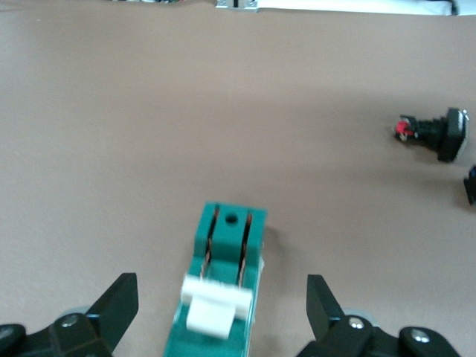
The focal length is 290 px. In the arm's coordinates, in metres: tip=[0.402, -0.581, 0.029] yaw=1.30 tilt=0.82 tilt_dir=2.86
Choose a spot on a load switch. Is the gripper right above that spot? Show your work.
Load switch: pixel (224, 291)
Where the gripper would land: (222, 290)
Offset right in the picture ≈ 0.001 m
Offset up in the picture ≈ -0.004 m
Picture right, in the arm's axes = (cos(yaw), sin(yaw)) = (cos(1.30), sin(1.30)) = (0.267, 0.964)
Picture up, in the arm's axes = (-sin(yaw), cos(yaw)) = (-0.964, 0.267)
Move = offset right × picture right + offset up × picture up = 0.001 × (0.267, 0.964) + (-0.004) × (-0.964, 0.267) = (0.004, 0.000) m
Goal = tip + move = (0.402, -0.581) + (0.004, 0.000) = (0.406, -0.581) m
Length of the move = √(0.004² + 0.000²) = 0.004 m
Lined up (within 0.02 m)? 0.004 < 0.02, so yes
